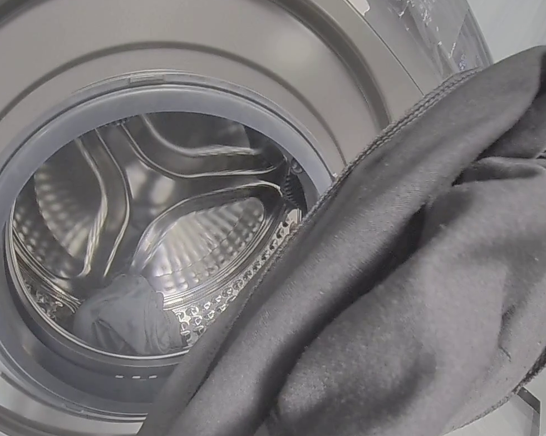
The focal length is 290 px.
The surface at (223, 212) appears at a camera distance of 542 mm.
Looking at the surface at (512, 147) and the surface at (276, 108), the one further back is the surface at (276, 108).
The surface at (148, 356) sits 323 mm from the camera.
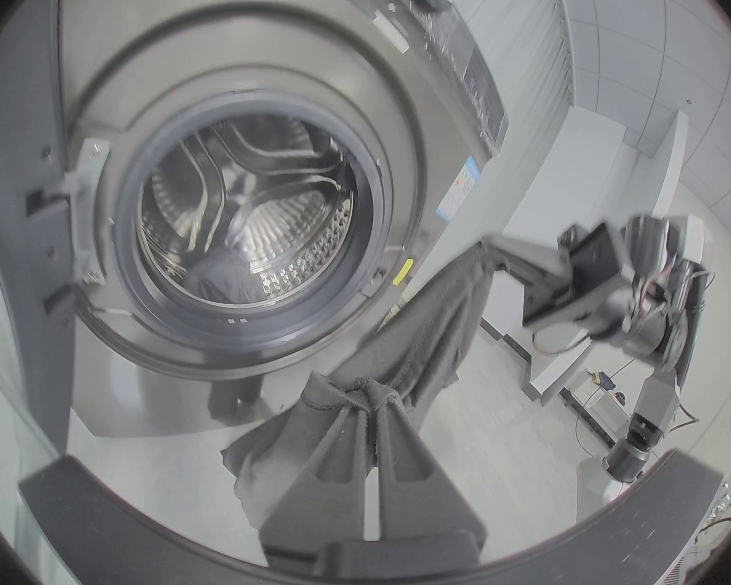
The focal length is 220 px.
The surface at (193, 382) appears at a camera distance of 280 mm.
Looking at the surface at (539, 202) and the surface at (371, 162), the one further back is the surface at (539, 202).
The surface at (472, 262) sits 144 mm from the camera.
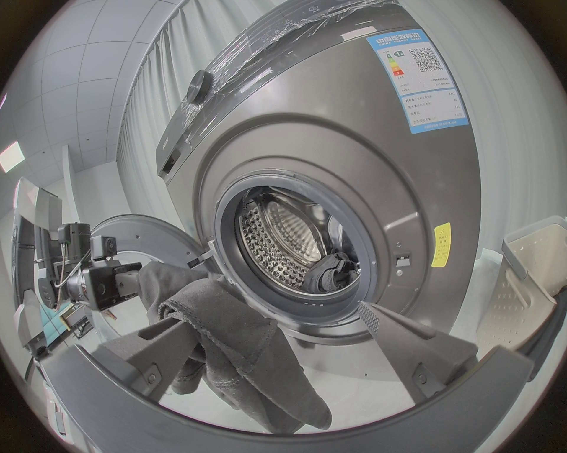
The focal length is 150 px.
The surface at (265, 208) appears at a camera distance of 613 mm.
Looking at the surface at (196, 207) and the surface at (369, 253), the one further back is the surface at (196, 207).
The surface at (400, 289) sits 169 mm from the camera.
